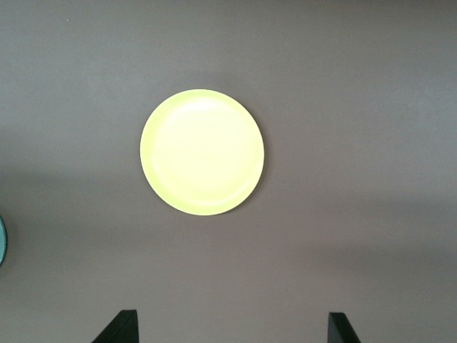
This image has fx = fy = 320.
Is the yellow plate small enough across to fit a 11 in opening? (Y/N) Y.
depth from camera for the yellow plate About 19.2 in.
